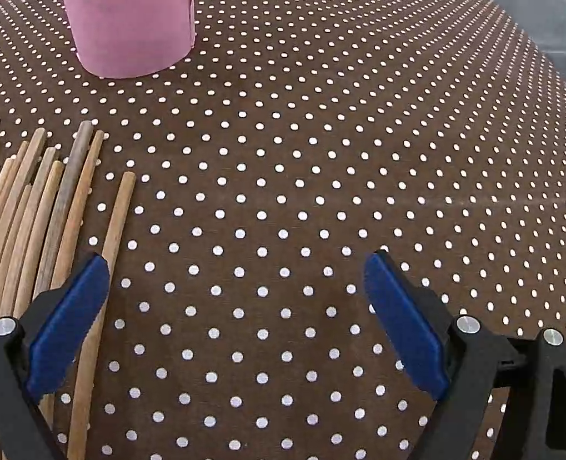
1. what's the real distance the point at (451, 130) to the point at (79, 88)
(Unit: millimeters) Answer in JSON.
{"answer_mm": 223}
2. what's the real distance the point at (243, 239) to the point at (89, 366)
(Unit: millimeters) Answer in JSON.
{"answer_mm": 78}
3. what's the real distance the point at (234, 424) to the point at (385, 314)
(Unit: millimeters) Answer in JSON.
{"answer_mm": 61}
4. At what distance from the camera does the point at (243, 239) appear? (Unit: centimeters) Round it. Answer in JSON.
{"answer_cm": 14}
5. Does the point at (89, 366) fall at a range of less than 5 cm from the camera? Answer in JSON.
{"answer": false}
